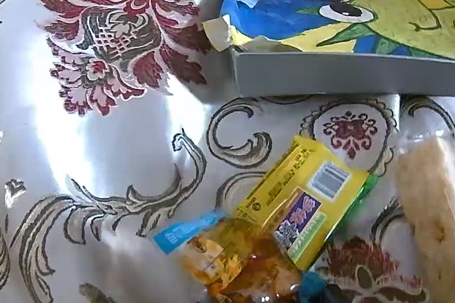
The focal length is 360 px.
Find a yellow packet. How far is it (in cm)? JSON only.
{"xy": [302, 198], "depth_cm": 19.5}
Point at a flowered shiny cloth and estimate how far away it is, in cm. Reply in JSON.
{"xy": [56, 114], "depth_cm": 17.9}
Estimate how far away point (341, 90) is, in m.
0.24
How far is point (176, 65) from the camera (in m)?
0.24
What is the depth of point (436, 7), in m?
0.34
